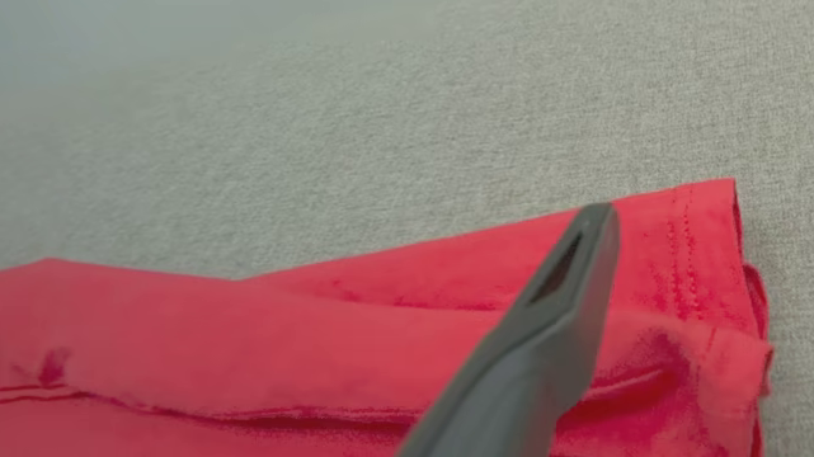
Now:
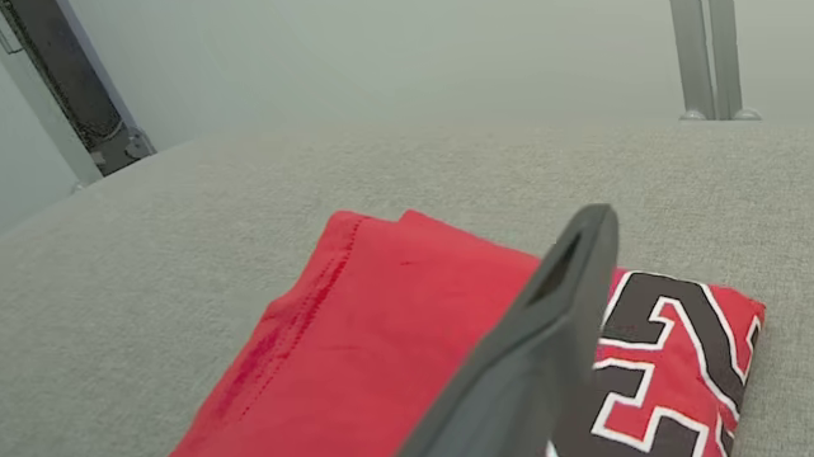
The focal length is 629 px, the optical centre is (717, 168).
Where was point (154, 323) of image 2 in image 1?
out of view
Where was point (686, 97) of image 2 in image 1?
out of view
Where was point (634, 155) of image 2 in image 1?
[337, 52]
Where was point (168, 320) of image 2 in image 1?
out of view
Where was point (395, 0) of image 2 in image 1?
out of view
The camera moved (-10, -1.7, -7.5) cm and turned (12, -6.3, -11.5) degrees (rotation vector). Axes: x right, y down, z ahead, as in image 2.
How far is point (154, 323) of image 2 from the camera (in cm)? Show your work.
In image 1: out of view, so can't triangulate
Depth ≈ 32.6 cm
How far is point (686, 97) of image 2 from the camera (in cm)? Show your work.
In image 1: out of view, so can't triangulate
Depth ≈ 84.4 cm
